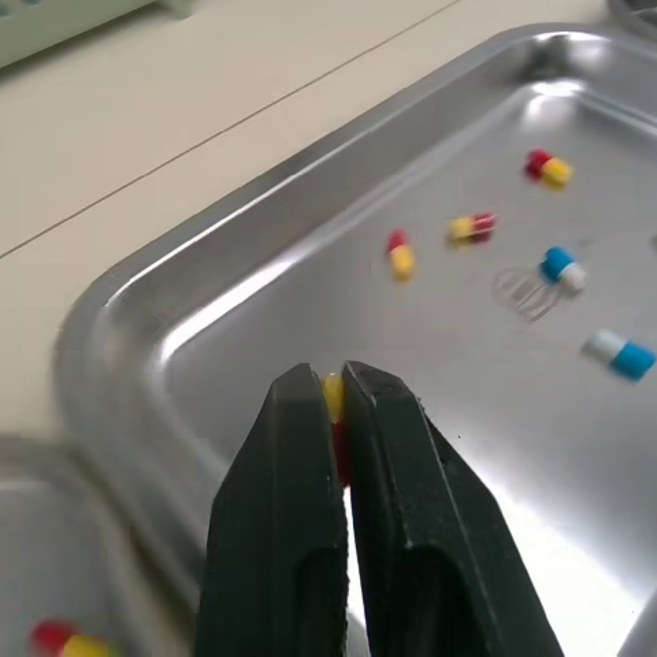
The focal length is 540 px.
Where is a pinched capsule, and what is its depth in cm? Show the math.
Position in the image: (544, 167)
Edges: (527, 159), (568, 179)
Apparent span = √((568 - 527)² + (179 - 159)²) = 46 px
Actual span ≈ 2.0 cm
Depth = focal length × actual span / apparent span = 540 × 2.0 / 46 = 23.5 cm
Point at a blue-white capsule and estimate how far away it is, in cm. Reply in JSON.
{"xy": [622, 355], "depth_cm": 17.9}
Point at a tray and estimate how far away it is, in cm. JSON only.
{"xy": [601, 466], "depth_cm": 16.0}
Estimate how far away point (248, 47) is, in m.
0.315
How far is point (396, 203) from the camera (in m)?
0.234
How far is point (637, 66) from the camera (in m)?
0.259
